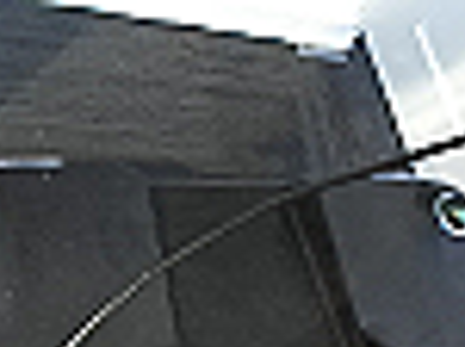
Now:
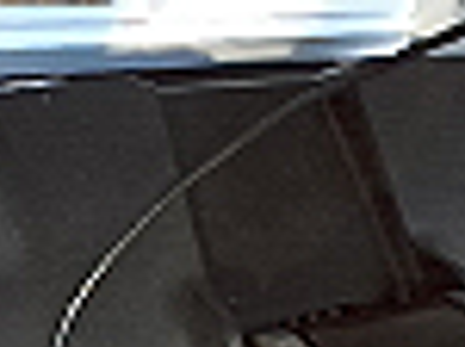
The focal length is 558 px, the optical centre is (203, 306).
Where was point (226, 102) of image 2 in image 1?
[204, 196]
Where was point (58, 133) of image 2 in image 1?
[56, 207]
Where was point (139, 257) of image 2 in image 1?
[119, 324]
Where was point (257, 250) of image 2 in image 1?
[225, 329]
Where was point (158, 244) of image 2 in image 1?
[137, 314]
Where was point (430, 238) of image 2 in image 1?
[379, 330]
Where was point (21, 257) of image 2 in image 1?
[10, 314]
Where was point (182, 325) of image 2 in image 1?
out of view
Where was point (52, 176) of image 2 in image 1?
[46, 244]
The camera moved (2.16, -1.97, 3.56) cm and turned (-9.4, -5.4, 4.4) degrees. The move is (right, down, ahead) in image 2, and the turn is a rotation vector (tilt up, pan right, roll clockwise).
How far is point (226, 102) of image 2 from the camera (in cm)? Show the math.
Same point in image 1: (204, 196)
Lens distortion: small
Without the rotation = (204, 196) rotated by (9.4, 5.4, -4.4) degrees = (246, 94)
Parallax in x = 246 - 226 = 20 px
Pixels from centre = 246 - 203 = 43 px
Depth = (focal length · move right - pixels from centre · move ahead) / parallax = (558 · 2.16 - 43 · 3.56) / 20 = (1205.28 - 153.08) / 20 = 1052.2 / 20 = 52.6 cm
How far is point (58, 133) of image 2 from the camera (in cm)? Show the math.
Same point in image 1: (56, 207)
Lens distortion: small
Without the rotation = (56, 207) rotated by (9.4, 5.4, -4.4) degrees = (95, 122)
Parallax in x = 95 - 58 = 37 px
Pixels from centre = 95 - 203 = -108 px
Depth = (focal length · move right - pixels from centre · move ahead) / parallax = (558 · 2.16 - (-108) · 3.56) / 37 = (1205.28 - (-384.48)) / 37 = 1589.76 / 37 = 43.0 cm
